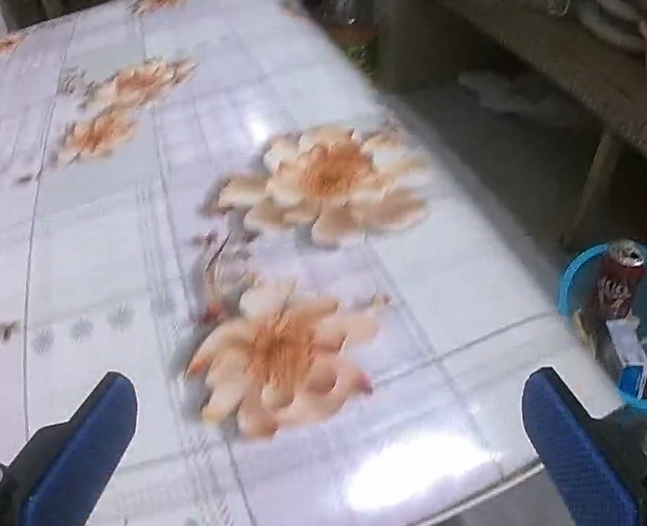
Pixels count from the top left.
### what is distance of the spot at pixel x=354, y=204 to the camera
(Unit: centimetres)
28.2cm

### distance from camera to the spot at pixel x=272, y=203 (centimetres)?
28.9cm

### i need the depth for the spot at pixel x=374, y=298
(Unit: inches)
9.4in

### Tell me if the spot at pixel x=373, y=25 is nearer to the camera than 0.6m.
no

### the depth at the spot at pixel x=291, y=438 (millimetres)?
197mm

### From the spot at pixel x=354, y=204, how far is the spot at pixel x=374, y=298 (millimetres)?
68mm

